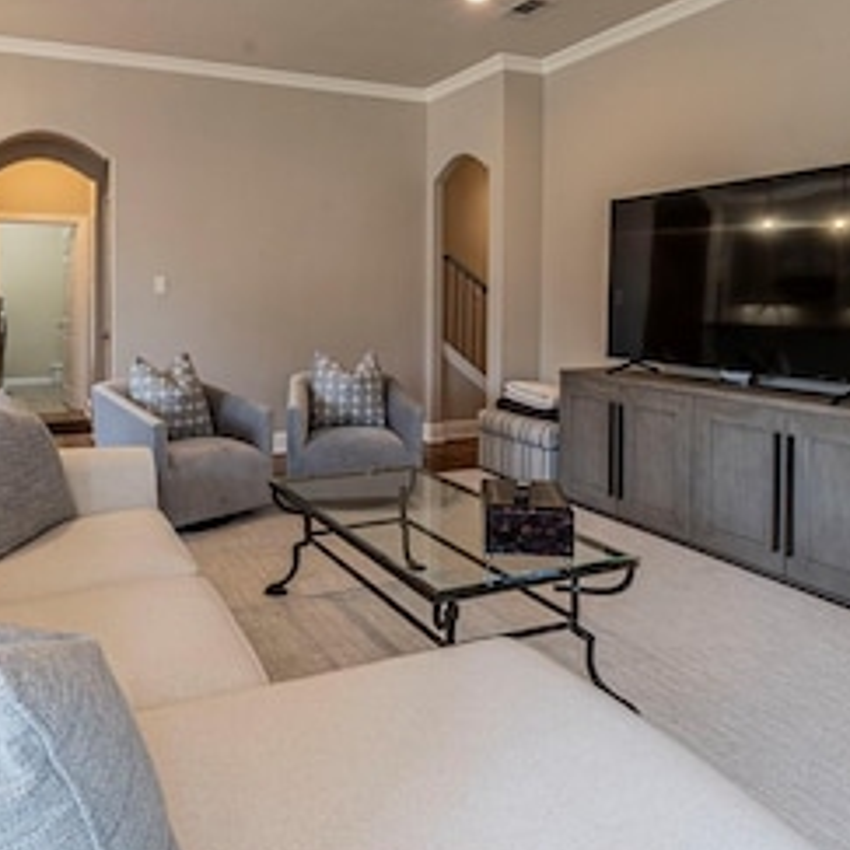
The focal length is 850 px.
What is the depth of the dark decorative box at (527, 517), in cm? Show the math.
Edge pixels: (482, 517), (574, 517)
True size ≈ 28.0 cm
Apparent size = 574 − 482 = 92 px
Distance = focal length × true size ÷ apparent size = 850 × 28.0 ÷ 92 = 258.7 cm
